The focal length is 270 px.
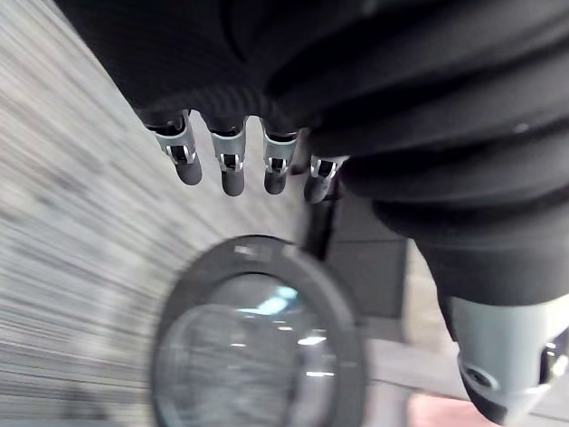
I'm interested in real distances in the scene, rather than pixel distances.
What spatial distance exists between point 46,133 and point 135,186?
0.185 m

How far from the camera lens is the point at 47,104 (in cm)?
55.1

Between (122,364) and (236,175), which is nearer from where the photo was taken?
(236,175)

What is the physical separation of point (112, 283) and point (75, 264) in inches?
3.35

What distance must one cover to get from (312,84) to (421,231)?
58 millimetres

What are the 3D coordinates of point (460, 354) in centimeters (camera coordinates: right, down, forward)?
(9.7, 7.7, 14.5)

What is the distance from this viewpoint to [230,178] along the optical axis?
198mm

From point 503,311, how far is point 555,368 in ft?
0.193

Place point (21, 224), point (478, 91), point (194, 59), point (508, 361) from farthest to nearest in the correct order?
point (21, 224) → point (508, 361) → point (194, 59) → point (478, 91)

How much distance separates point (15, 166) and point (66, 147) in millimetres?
92

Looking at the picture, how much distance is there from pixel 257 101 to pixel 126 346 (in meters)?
0.740

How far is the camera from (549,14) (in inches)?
1.65

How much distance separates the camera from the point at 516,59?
4.5 centimetres

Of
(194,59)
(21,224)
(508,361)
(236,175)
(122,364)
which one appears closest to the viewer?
(194,59)

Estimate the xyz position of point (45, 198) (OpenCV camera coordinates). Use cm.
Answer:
(-45.7, -2.8, 53.9)

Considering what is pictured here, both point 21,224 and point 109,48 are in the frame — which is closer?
point 109,48

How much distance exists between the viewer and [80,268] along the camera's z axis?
0.576m

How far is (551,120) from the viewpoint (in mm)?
51

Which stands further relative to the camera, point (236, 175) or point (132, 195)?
point (132, 195)

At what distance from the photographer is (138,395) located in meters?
0.659

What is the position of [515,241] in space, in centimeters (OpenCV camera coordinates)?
(6.4, 0.8, 7.4)

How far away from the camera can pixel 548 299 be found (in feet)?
0.332

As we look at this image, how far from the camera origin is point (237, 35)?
6.3 centimetres
